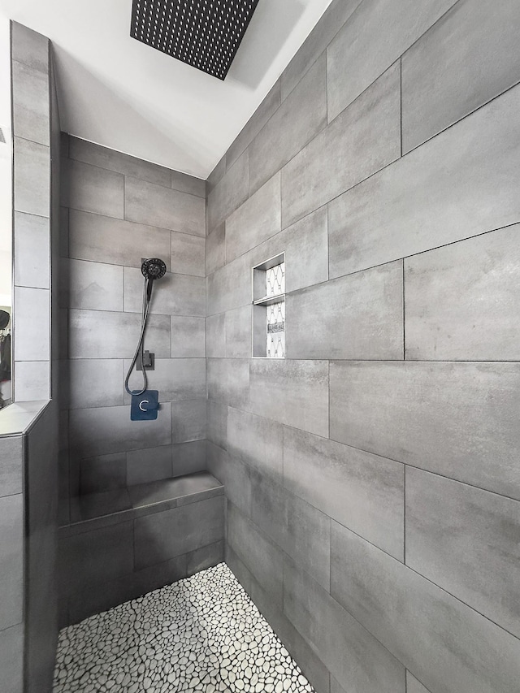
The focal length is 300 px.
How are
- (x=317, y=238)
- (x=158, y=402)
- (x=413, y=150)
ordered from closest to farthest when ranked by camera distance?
1. (x=413, y=150)
2. (x=317, y=238)
3. (x=158, y=402)

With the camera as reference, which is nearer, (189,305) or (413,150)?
(413,150)

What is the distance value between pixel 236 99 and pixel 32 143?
0.98 meters

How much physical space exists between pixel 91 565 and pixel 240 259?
1.80m

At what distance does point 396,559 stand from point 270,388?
796 millimetres

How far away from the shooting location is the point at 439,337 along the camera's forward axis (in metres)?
0.77

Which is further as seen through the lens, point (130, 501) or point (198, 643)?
point (130, 501)

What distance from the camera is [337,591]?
106cm

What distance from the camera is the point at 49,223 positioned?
131 cm

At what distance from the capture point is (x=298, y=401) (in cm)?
128

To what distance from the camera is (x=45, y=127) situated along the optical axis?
4.29 ft

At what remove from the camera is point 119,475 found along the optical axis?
6.23 ft

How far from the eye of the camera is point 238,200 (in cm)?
179

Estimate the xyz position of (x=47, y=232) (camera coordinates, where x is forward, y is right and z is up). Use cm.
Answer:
(129, -91, 49)

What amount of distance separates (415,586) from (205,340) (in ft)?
5.76

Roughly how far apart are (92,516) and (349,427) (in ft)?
4.71

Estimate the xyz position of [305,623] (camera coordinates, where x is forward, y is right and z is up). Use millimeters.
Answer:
(1216, 182, -1118)

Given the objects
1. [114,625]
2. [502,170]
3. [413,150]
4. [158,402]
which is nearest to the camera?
[502,170]

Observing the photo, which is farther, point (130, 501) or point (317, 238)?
point (130, 501)

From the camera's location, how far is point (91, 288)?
184 cm

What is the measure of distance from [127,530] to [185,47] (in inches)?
90.6

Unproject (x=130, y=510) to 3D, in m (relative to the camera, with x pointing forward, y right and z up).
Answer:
(1.63, -0.70, -0.89)

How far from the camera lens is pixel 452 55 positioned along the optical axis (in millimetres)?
746
